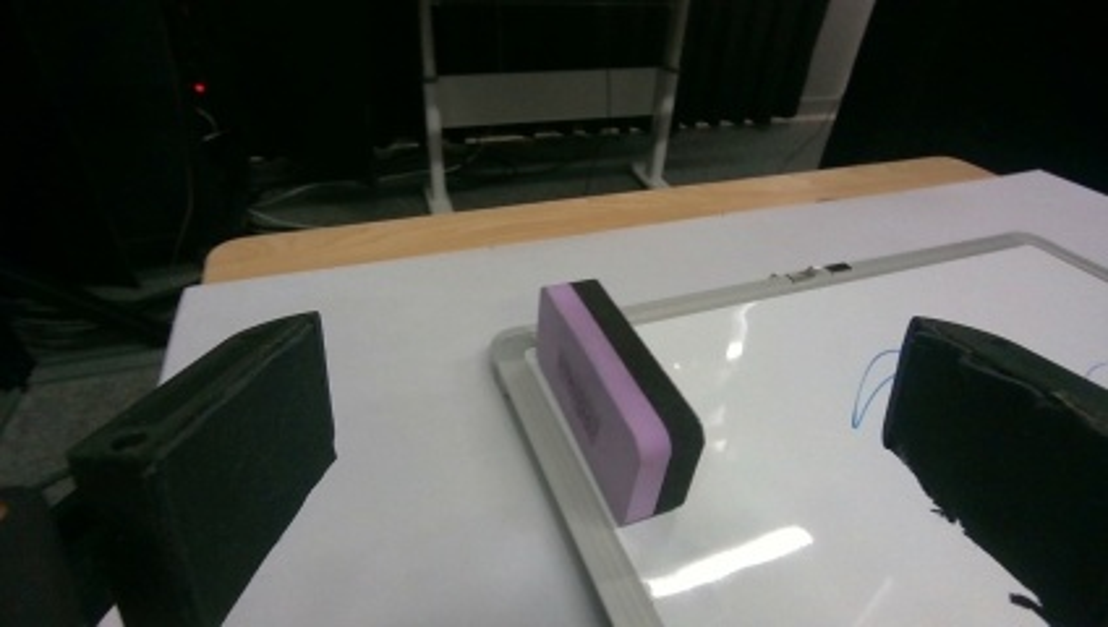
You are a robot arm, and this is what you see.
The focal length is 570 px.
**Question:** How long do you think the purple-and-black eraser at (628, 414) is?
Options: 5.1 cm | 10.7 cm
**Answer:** 10.7 cm

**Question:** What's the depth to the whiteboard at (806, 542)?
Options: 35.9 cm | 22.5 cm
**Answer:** 22.5 cm

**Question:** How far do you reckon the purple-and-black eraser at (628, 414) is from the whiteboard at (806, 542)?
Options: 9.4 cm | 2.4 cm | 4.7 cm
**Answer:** 9.4 cm

